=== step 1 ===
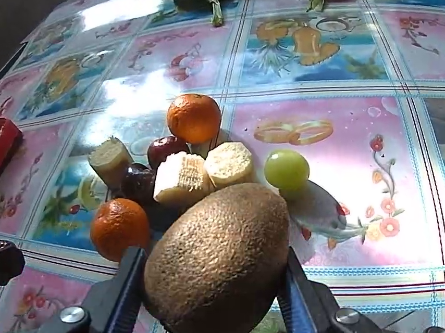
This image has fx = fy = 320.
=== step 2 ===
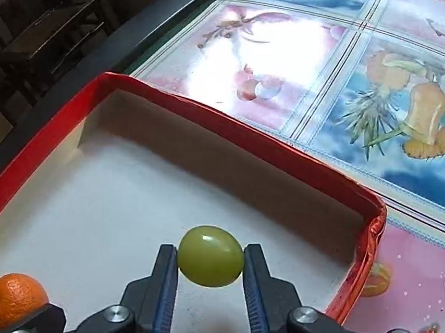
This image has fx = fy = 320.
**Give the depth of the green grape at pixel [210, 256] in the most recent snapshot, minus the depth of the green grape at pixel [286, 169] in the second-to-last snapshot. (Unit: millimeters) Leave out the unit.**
-62

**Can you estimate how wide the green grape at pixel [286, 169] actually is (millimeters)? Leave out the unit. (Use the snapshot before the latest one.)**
26

